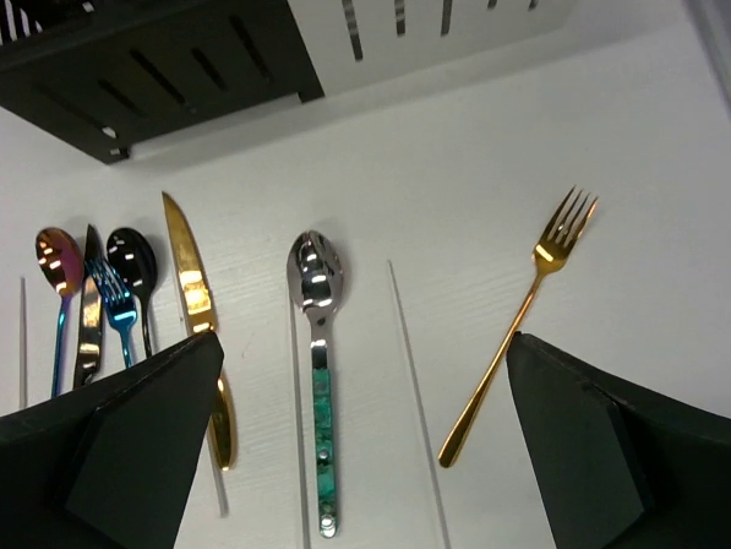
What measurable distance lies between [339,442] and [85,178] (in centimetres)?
29.5

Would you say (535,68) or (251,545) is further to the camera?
(535,68)

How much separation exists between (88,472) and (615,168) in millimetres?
366

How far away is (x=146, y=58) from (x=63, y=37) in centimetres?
4.2

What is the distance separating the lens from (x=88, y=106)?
1.015 ft

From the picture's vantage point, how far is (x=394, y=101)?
1.218 feet

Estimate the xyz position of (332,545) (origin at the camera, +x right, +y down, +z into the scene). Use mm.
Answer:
(-23, 189, 333)

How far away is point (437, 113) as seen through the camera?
1.201ft

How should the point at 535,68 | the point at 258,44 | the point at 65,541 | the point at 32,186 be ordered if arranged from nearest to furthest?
the point at 65,541 < the point at 258,44 < the point at 535,68 < the point at 32,186

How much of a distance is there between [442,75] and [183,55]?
0.621 ft

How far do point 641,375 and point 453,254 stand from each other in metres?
0.15

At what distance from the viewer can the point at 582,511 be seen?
9.8 cm

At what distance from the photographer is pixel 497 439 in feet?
1.09

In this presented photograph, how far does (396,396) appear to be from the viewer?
13.48 inches

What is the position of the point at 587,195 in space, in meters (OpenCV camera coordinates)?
(0.159, -0.057, 0.346)

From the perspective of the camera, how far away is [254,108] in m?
0.38

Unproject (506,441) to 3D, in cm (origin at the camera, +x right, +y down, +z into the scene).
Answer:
(9.7, 11.5, 33.0)

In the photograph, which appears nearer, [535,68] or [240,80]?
[240,80]

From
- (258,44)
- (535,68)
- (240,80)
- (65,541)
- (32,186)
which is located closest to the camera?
(65,541)

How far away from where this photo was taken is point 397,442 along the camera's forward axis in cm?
33.8

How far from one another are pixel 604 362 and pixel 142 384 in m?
0.31

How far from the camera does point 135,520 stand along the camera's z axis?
96 millimetres

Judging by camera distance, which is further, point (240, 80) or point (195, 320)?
point (195, 320)
